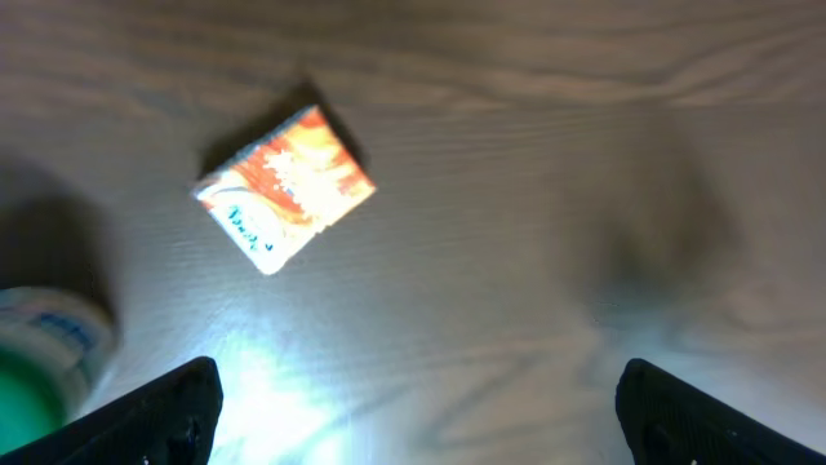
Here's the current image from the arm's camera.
Prompt: Tell me the width of the red packet located at (x=291, y=185) in the real world. Give it in inches. Round it.
Response: 3 inches.

Prompt: How far off is the red packet located at (x=291, y=185) from the green round lid located at (x=32, y=415)?
A) 5 inches
B) 2 inches
C) 10 inches
Response: A

Prompt: Which one's nearer, the red packet located at (x=291, y=185) or the green round lid located at (x=32, y=415)?
A) the red packet
B) the green round lid
Response: B

